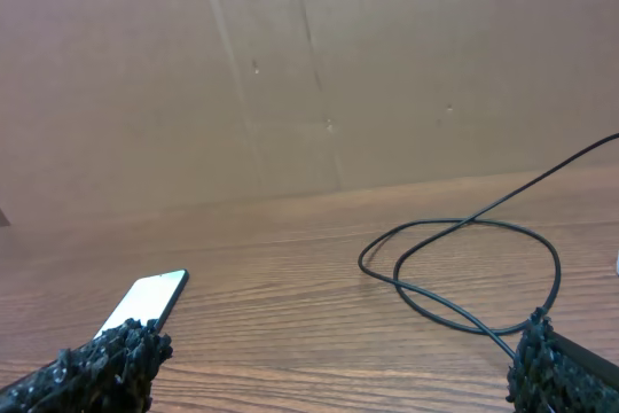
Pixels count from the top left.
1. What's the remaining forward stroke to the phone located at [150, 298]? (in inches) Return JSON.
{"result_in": 11.5}
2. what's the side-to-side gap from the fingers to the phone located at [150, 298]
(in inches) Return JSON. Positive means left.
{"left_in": 9.2}
